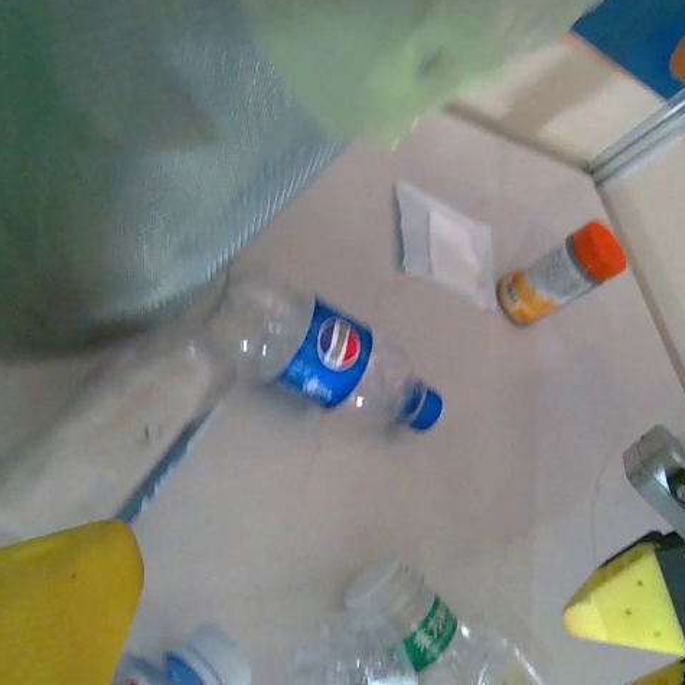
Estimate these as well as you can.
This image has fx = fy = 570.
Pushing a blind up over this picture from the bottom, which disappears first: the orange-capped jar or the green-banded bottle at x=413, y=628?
the green-banded bottle
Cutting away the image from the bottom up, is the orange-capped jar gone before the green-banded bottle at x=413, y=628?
no
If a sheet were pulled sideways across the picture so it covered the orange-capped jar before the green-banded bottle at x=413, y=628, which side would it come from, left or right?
right
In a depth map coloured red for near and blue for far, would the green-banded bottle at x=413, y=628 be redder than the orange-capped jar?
yes
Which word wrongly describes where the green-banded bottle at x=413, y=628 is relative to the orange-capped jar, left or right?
right
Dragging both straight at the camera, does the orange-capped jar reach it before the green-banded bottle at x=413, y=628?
no
